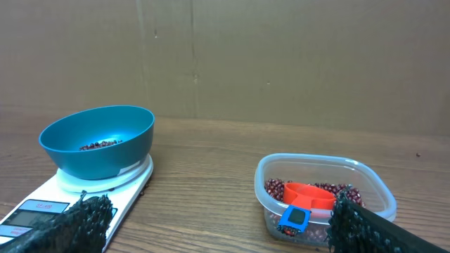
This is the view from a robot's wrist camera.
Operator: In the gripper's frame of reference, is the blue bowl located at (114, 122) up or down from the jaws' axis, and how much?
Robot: down: 10.9 centimetres
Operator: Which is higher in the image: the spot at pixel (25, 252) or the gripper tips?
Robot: the gripper tips
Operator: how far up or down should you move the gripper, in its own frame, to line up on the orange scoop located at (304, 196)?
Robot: down: 11.5 centimetres
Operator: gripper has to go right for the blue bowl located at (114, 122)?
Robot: no
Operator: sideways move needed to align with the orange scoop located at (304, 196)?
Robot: right: 9.4 centimetres
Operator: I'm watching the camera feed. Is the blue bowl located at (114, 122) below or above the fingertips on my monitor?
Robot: above
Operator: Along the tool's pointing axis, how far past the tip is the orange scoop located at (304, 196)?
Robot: 13.7 centimetres
